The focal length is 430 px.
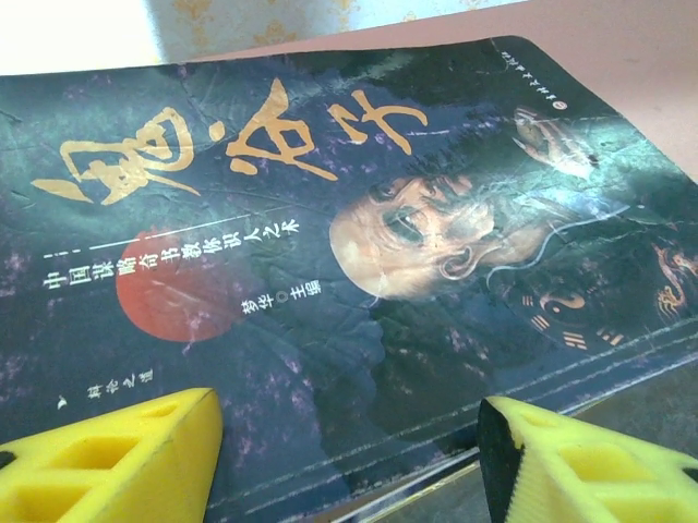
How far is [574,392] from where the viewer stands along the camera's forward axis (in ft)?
0.354

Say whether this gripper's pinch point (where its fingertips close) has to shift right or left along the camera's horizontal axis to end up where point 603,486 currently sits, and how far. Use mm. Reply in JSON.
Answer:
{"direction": "right", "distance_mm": 35}

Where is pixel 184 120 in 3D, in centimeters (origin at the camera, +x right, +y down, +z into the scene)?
(-5.9, -5.3, 15.8)

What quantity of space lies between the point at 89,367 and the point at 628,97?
0.800ft

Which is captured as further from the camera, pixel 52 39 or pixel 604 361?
pixel 52 39

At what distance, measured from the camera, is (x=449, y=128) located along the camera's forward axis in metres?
0.169

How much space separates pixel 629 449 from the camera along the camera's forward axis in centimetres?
6.7

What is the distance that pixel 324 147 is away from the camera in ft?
0.518

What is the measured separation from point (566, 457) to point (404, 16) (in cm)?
47.2

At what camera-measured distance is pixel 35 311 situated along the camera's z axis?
111 millimetres

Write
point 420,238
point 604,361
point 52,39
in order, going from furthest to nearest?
point 52,39 > point 420,238 > point 604,361

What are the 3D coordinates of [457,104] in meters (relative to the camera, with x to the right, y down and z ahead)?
(0.048, -0.067, 0.179)

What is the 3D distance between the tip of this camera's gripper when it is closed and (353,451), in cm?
1.0

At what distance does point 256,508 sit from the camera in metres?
0.088

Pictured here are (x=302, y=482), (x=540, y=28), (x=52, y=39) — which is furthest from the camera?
(x=52, y=39)

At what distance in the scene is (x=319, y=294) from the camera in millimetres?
121

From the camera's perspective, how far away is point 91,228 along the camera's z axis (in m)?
0.128

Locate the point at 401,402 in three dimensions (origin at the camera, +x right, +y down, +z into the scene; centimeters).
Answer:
(1.4, 3.4, 10.5)

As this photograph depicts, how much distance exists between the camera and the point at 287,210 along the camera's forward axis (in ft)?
0.453

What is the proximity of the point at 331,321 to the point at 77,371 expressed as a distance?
63 mm

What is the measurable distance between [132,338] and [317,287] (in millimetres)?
50

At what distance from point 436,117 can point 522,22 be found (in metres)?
0.120

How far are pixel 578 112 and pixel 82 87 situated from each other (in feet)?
0.656

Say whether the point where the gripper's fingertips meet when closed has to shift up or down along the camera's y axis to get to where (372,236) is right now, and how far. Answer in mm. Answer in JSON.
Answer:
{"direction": "up", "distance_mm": 43}

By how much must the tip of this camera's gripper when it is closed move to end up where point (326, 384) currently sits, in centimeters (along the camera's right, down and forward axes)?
(-0.5, -0.5, 1.2)

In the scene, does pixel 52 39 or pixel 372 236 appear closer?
pixel 372 236

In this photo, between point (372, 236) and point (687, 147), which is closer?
point (372, 236)
